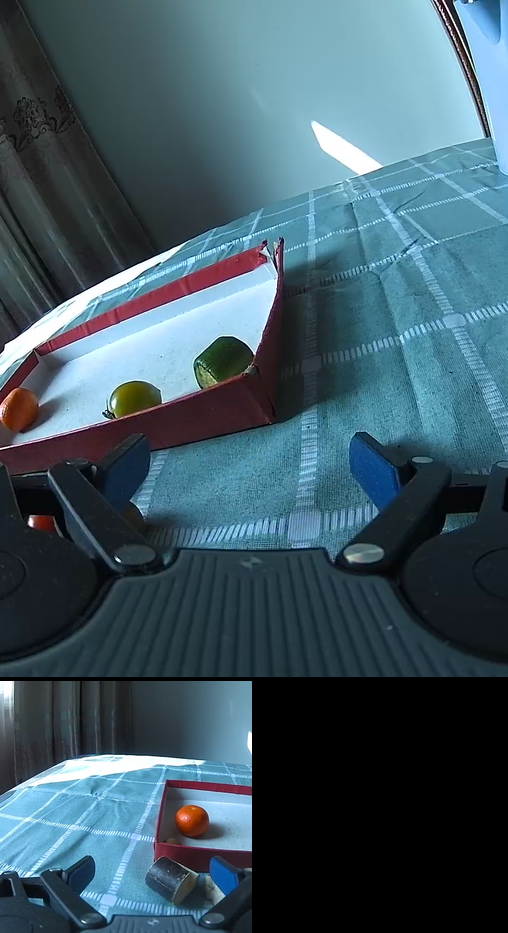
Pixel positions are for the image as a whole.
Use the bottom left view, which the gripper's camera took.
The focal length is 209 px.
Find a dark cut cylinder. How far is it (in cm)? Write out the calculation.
Position in the image: (171, 880)
Opposite edges: (159, 895), (181, 865)
Span in the image = sqrt((181 - 159)**2 + (895 - 865)**2) = 37 px
Real span ~ 3.1 cm
Distance = focal length * real span / span in the image = 209 * 3.1 / 37 = 17.5 cm
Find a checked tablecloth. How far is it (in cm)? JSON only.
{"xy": [47, 826], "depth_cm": 27.0}
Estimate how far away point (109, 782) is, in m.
0.44
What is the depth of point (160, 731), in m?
1.25
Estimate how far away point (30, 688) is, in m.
0.66
